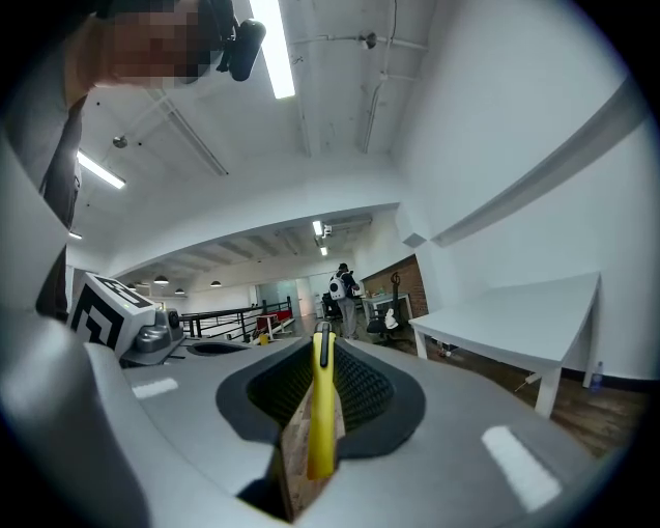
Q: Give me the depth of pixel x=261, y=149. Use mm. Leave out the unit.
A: 2034
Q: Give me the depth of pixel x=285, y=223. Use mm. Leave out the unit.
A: 2081
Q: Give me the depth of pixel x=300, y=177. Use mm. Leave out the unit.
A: 2112
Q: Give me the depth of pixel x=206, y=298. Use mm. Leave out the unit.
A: 5501
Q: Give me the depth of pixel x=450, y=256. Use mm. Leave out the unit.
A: 1643
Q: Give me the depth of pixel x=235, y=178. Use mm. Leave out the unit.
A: 2154
